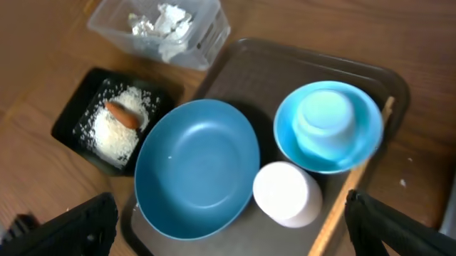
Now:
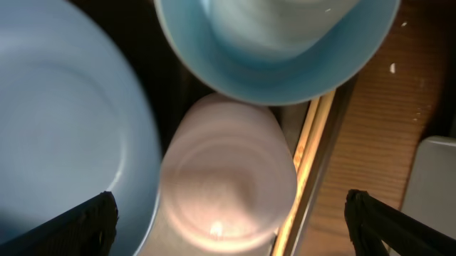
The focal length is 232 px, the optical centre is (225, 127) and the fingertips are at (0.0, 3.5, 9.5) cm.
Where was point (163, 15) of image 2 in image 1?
[276, 133]
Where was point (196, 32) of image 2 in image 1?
[289, 141]
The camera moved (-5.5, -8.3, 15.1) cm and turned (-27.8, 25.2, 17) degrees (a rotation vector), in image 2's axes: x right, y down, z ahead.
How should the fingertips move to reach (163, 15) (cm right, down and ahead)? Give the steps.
In image 1: (276, 133)
Lens distortion: small, but the shift is too small to rely on once the turn is undone
Estimated depth ≈ 11.6 cm
Right of the camera = (x - centre x) × depth / focal length = (163 - 225) × 11.6 / 232 = -3.1 cm
Down from the camera = (y - centre y) × depth / focal length = (15 - 127) × 11.6 / 232 = -5.6 cm
Offset = (right, down, depth) - fingertips = (-3.1, -5.6, 11.6) - (0.0, 3.5, 9.5) = (-3.1, -9.1, 2.1) cm
Between the fingers? no
